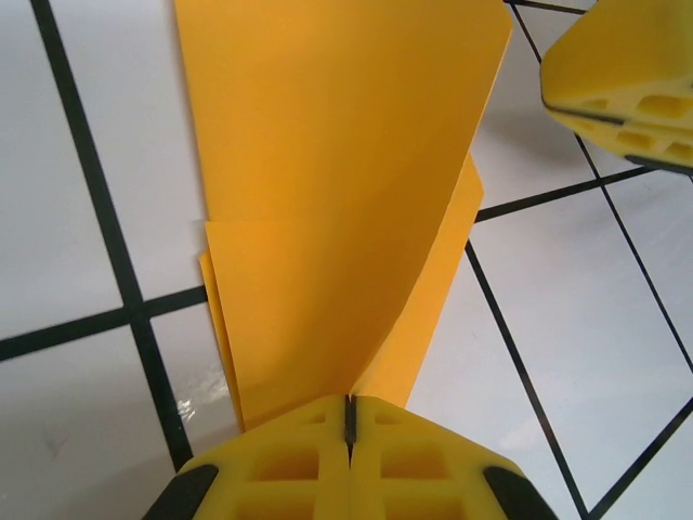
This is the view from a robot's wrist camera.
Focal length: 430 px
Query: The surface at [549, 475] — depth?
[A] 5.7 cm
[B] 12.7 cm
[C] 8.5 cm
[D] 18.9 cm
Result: B
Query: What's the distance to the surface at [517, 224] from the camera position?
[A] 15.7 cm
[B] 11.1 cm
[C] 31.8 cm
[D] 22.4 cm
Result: A
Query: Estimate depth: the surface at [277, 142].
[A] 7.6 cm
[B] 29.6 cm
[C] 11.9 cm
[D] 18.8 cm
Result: C
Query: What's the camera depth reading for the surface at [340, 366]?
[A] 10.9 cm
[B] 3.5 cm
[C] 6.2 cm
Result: A
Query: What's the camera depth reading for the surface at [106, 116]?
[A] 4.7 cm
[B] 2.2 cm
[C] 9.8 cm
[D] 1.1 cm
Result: C
